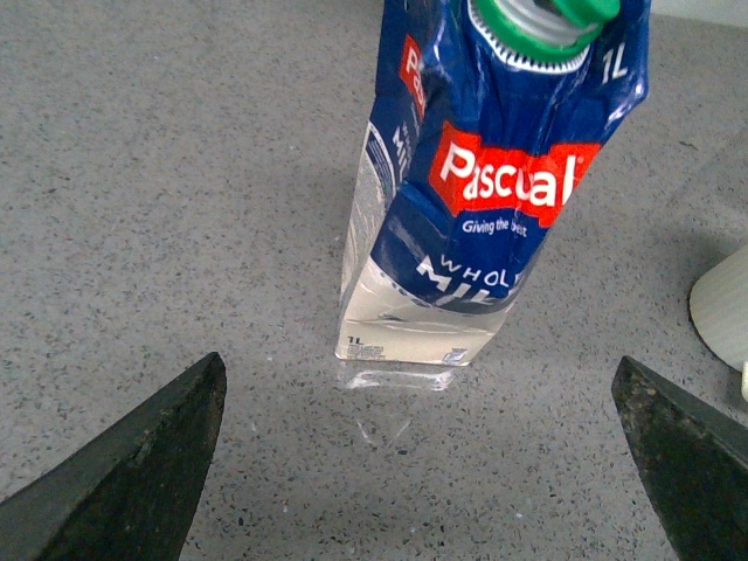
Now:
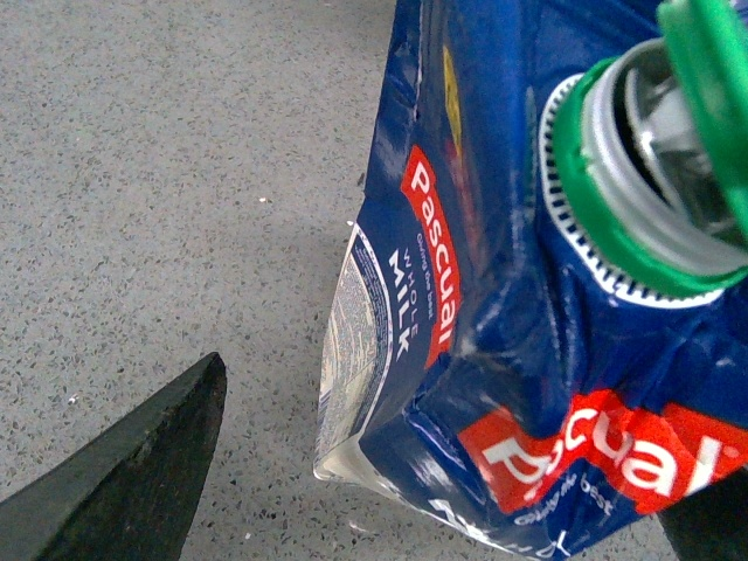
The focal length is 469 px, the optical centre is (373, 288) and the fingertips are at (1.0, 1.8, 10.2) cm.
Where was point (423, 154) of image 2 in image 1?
[412, 39]
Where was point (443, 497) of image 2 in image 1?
[424, 254]
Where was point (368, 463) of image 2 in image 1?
[377, 269]
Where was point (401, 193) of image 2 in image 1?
[399, 81]
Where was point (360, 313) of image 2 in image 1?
[372, 199]
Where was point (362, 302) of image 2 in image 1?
[374, 187]
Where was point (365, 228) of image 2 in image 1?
[375, 122]
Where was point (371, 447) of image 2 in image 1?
[379, 246]
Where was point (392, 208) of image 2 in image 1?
[394, 98]
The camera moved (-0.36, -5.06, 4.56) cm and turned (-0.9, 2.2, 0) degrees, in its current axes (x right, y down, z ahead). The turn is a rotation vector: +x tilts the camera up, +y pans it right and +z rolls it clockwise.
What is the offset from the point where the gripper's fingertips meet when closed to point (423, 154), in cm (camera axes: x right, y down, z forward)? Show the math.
Match in image 1: (412, 39)
Lens distortion: small
Corrected for the turn = (412, 39) rotated by (0.9, -2.2, 0) degrees = (394, 30)
Disparity in y = 30 - 154 = -124 px
Pixels from centre = 30 - 288 = -258 px
Depth = (focal length * move down - pixels from centre * move ahead) / disparity = (469 * (-5.06) - (-258) * 4.56) / (-124) = (-2373.14 - (-1176.48)) / (-124) = -1196.66 / (-124) = 9.7 cm
Right of the camera = (x - centre x) * depth / focal length = (423 - 373) * 9.7 / 469 = 1.0 cm
Down from the camera = (y - centre y) * depth / focal length = (154 - 288) * 9.7 / 469 = -2.8 cm
Offset = (right, down, depth) - fingertips = (1.0, -2.8, 9.7) - (1.0, 1.8, 10.2) = (0.0, -4.6, -0.5) cm
Is that point where the fingertips would close? no
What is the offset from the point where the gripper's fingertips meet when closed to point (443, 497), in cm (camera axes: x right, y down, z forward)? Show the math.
Match in image 1: (424, 254)
Lens distortion: small
Corrected for the turn = (424, 254) rotated by (0.9, -2.2, 0) degrees = (406, 247)
Disparity in y = 247 - 497 = -250 px
Pixels from centre = 247 - 288 = -41 px
Depth = (focal length * move down - pixels from centre * move ahead) / disparity = (469 * (-5.06) - (-41) * 4.56) / (-250) = (-2373.14 - (-186.96)) / (-250) = -2186.18 / (-250) = 8.7 cm
Right of the camera = (x - centre x) * depth / focal length = (443 - 373) * 8.7 / 469 = 1.3 cm
Down from the camera = (y - centre y) * depth / focal length = (497 - 288) * 8.7 / 469 = 3.9 cm
Offset = (right, down, depth) - fingertips = (1.3, 3.9, 8.7) - (1.0, 1.8, 10.2) = (0.3, 2.1, -1.5) cm
Is that point where the fingertips would close? maybe
